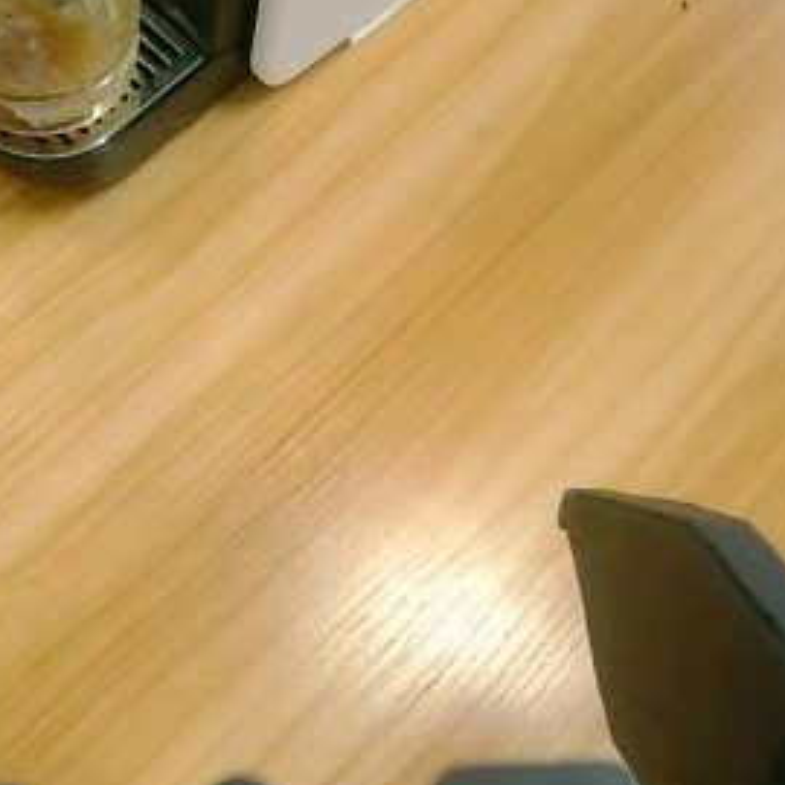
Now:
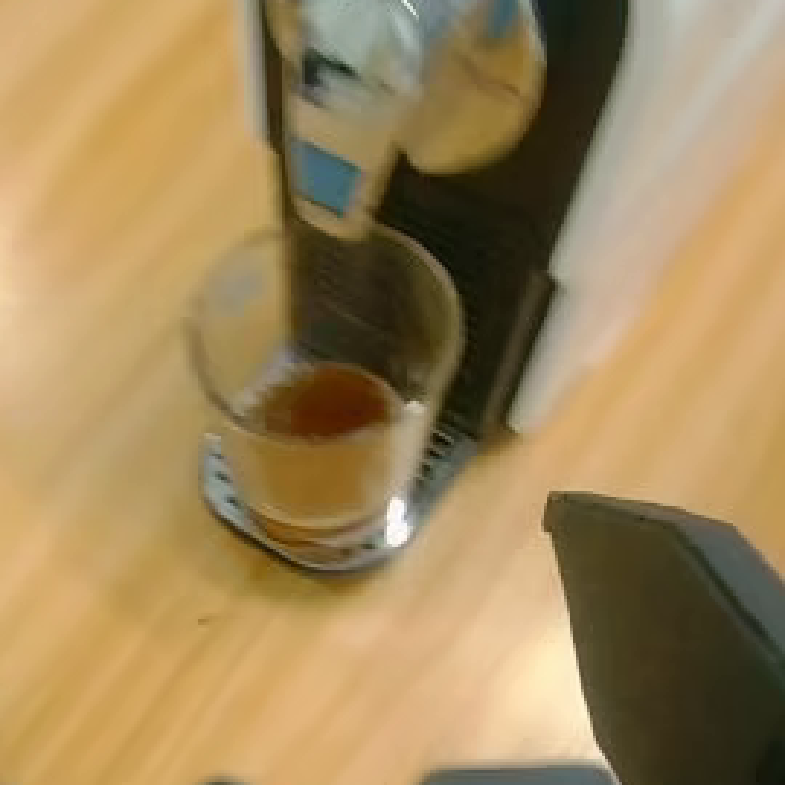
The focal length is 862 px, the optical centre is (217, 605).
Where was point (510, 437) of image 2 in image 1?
[255, 86]
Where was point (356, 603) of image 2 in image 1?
[56, 223]
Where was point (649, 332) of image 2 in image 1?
[421, 25]
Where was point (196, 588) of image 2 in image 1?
out of view
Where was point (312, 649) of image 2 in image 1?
out of view
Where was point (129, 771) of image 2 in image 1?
out of view
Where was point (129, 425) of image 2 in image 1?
out of view
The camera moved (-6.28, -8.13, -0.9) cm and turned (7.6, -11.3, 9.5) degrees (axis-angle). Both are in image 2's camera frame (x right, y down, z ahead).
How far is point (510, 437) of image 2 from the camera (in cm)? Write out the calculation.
Same point in image 1: (255, 86)
Lens distortion: small
Without the rotation = (255, 86) rotated by (-7.6, 11.3, -9.5) degrees = (346, 210)
Disparity in y = 210 - 437 = -227 px
Pixels from centre = 210 - 605 = -395 px
Depth = (focal length * move down - pixels from centre * move ahead) / disparity = (862 * (-8.13) - (-395) * (-0.9)) / (-227) = (-7008.06 - 355.5) / (-227) = -7363.56 / (-227) = 32.4 cm
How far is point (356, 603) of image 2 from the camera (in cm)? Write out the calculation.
Same point in image 1: (56, 223)
Lens distortion: small
Without the rotation = (56, 223) rotated by (-7.6, 11.3, -9.5) degrees = (183, 375)
Disparity in y = 375 - 603 = -228 px
Pixels from centre = 375 - 605 = -230 px
Depth = (focal length * move down - pixels from centre * move ahead) / disparity = (862 * (-8.13) - (-230) * (-0.9)) / (-228) = (-7008.06 - 207) / (-228) = -7215.06 / (-228) = 31.6 cm
